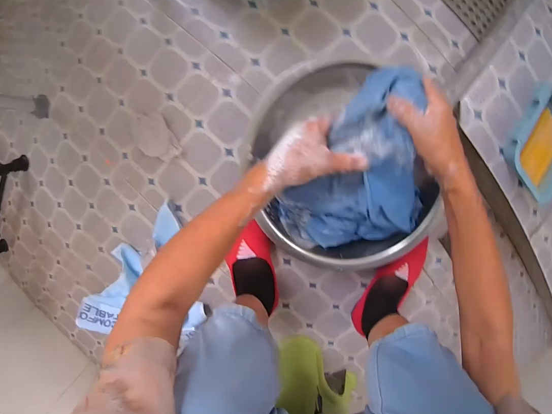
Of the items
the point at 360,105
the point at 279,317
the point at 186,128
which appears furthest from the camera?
the point at 279,317

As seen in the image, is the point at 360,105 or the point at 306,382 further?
the point at 306,382

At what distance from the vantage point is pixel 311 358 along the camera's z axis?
0.596 metres

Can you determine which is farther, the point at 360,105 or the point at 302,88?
the point at 302,88

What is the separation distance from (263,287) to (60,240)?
1.714 ft

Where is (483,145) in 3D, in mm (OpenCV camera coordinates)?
(322, -90, 394)

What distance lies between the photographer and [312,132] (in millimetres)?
366

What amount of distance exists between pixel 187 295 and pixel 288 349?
1.128 ft

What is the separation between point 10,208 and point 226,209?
72.7 cm

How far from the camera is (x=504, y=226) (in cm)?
52.8

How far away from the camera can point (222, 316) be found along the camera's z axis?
334 mm

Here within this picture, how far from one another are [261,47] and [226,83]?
90mm

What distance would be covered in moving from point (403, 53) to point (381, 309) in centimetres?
46.4

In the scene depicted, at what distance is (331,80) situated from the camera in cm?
45.8

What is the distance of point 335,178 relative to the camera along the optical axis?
438mm

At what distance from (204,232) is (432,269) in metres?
0.488

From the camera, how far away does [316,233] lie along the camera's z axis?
474mm

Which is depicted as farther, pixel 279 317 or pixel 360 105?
pixel 279 317

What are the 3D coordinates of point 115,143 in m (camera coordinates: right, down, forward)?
(-0.318, -0.127, 0.555)

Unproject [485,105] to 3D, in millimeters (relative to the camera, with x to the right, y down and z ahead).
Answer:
(323, -150, 378)

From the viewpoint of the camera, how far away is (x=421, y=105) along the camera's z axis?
307 mm

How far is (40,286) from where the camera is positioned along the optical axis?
705mm

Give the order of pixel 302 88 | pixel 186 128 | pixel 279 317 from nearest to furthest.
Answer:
1. pixel 302 88
2. pixel 186 128
3. pixel 279 317
